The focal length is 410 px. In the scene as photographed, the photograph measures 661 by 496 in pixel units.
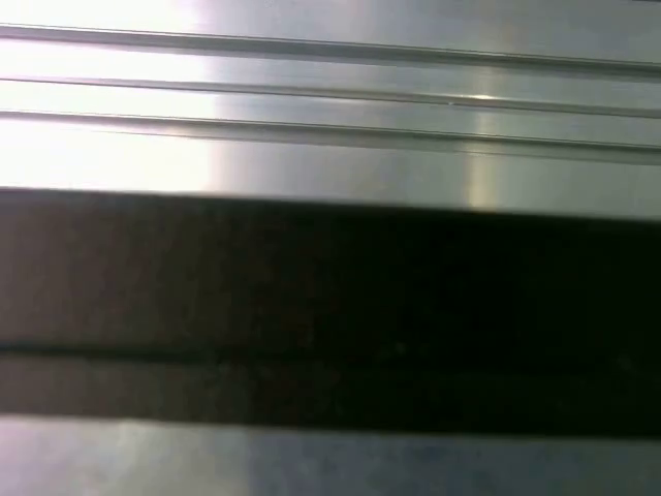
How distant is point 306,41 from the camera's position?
0.188 meters

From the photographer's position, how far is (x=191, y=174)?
0.192m

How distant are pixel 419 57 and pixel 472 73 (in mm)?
27

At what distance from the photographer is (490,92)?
0.638 ft

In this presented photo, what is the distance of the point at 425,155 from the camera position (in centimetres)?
19.5

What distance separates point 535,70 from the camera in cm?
19.3

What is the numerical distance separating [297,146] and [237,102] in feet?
0.116

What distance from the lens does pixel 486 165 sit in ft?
0.637

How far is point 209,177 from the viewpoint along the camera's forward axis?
0.192 meters

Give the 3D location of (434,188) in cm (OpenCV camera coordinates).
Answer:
(5.0, -3.1, 19.3)

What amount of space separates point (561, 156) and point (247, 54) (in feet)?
0.512

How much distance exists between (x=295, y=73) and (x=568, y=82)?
0.429 feet

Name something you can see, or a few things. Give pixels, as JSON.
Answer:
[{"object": "dark band", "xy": [331, 310]}]

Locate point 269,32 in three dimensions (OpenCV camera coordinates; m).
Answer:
(-0.028, -0.102, 0.187)

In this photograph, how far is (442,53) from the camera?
0.191 meters
